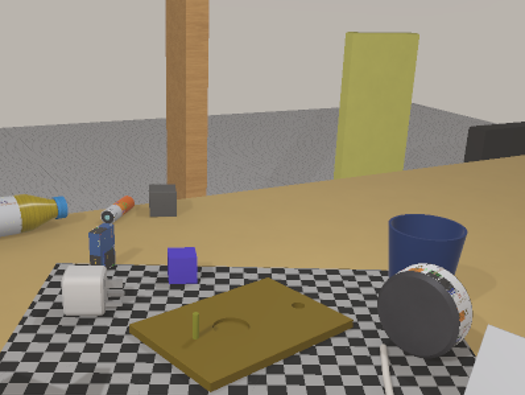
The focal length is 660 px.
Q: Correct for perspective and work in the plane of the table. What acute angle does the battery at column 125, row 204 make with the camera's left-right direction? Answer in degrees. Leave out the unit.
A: 78
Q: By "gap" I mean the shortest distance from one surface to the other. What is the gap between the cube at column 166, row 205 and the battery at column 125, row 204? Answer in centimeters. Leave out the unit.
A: 2.1
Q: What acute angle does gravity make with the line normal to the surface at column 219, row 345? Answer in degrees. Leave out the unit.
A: 0
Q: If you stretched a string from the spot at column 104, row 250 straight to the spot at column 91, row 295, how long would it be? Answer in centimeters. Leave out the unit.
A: 11.3
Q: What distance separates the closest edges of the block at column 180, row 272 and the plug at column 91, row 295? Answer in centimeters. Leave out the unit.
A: 6.4
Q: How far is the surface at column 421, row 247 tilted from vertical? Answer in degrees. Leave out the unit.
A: 7
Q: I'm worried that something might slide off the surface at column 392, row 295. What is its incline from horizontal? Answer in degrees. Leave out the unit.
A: 90
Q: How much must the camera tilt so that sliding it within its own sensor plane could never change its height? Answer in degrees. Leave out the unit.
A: 72
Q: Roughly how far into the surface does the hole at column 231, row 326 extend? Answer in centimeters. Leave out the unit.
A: 0.4
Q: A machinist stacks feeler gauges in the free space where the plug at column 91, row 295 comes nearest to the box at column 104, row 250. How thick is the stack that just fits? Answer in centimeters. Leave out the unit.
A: 6.5
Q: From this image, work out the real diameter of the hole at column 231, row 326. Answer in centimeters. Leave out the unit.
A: 3.6
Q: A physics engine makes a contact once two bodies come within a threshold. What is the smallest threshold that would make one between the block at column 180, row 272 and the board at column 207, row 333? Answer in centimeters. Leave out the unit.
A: 5.1
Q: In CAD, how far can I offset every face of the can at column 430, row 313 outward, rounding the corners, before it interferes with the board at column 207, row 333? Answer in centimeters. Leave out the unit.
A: 3.5
